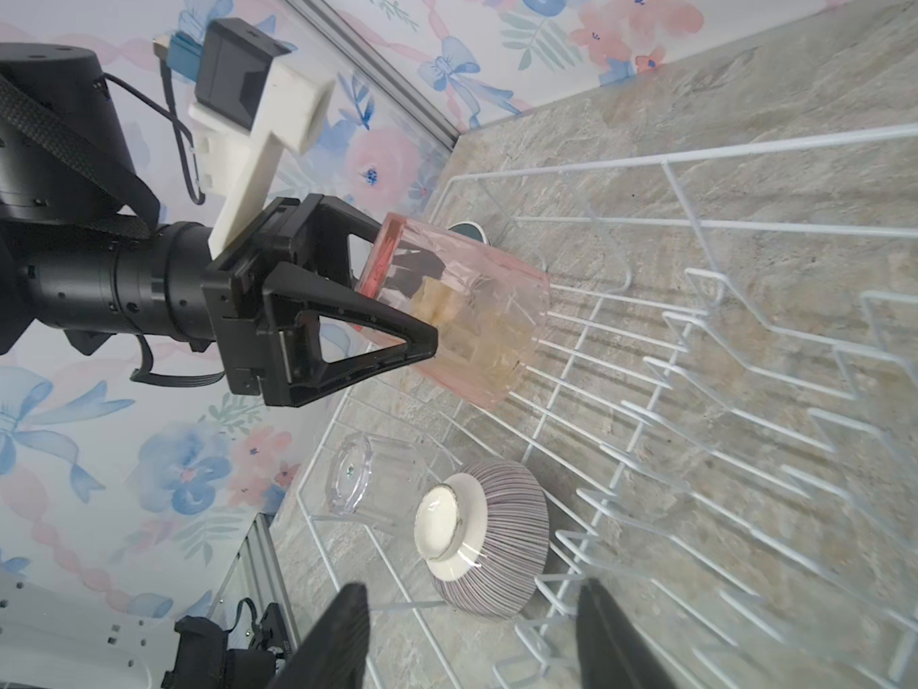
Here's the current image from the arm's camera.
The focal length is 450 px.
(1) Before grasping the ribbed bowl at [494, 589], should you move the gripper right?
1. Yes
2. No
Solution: 1
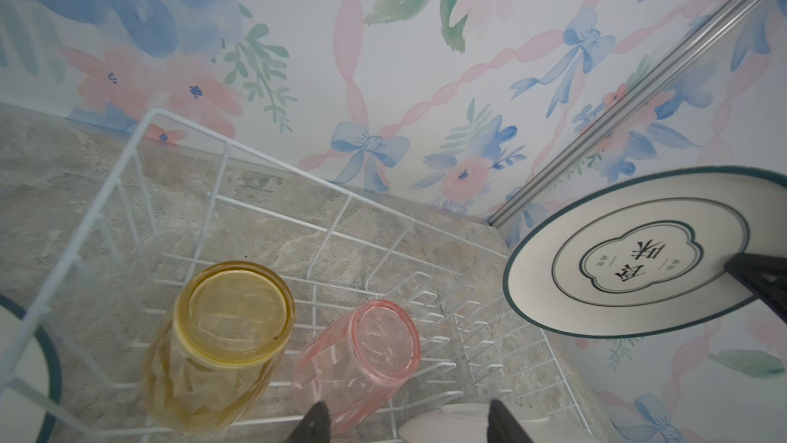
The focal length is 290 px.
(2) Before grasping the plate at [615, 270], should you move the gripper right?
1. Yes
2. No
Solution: 1
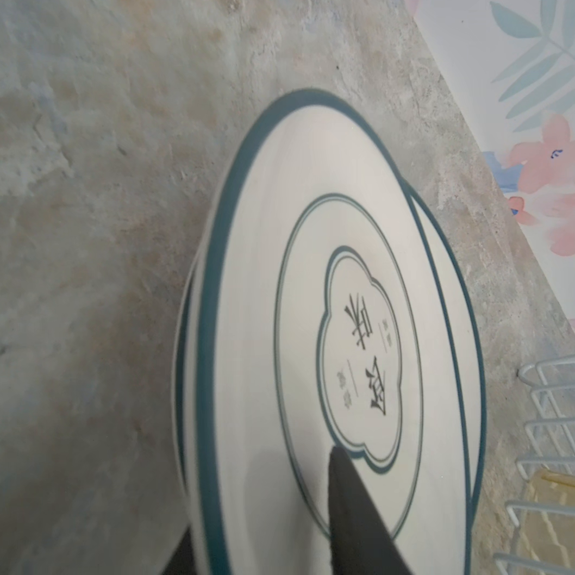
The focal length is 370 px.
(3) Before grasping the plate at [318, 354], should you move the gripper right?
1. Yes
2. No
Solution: 1
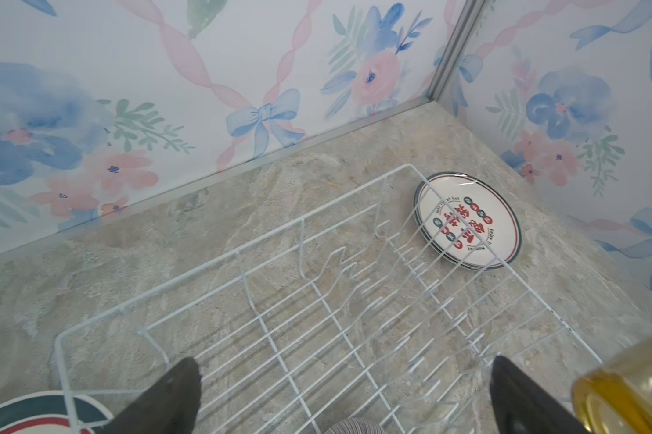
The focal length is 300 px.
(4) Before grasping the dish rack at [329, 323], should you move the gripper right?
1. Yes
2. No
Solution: 2
